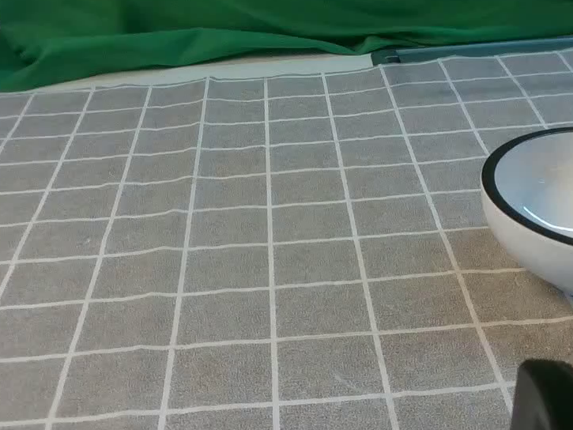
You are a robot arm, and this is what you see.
Need the farther of the spot at 182,261 and the spot at 202,390 from the camera.
Answer: The spot at 182,261
Tell me how far into the scene the spot at 263,260 sits, measured from the camera.
Answer: About 37.9 cm
Could you estimate how far the spot at 273,375 is from the camera?
Answer: About 31.1 cm
Range to the spot at 54,232?
Answer: About 41.2 cm
In three-dimensional space, how far apart are the spot at 54,232 and the spot at 263,260?
Answer: About 12.6 cm
I need to know: is the spot at 213,321 over 70 cm from the camera? Return a boolean.
Answer: False
